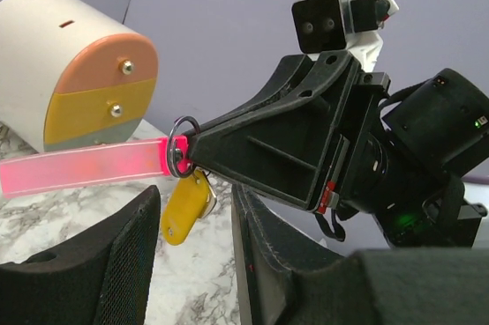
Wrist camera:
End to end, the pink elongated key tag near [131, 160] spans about 3 inches.
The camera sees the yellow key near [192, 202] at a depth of 7 inches.
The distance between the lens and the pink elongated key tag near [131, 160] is 6 inches.
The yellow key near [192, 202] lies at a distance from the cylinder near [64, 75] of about 13 inches.
